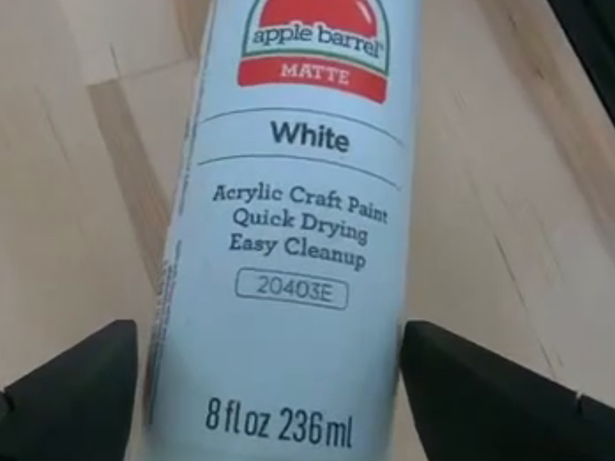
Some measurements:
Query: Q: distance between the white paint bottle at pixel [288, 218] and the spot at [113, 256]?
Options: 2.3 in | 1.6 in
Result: 2.3 in
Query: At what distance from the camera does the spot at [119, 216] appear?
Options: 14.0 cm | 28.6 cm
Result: 14.0 cm
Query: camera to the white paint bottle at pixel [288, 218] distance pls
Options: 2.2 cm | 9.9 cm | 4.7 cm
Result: 9.9 cm
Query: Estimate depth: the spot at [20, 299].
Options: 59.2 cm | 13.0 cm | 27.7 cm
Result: 13.0 cm
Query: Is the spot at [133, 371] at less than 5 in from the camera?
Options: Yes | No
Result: Yes
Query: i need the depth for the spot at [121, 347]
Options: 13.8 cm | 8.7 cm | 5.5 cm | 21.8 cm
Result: 8.7 cm
